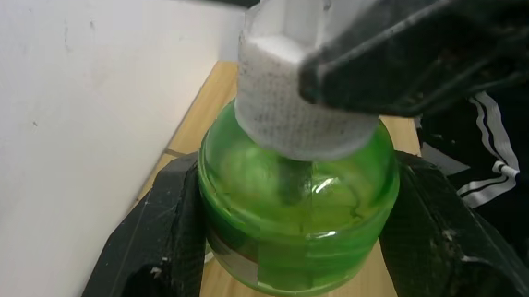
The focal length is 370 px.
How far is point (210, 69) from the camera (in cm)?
59.1
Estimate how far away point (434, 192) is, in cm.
6.9
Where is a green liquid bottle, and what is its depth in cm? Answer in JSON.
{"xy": [299, 211], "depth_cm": 6.2}
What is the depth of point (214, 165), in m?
0.068
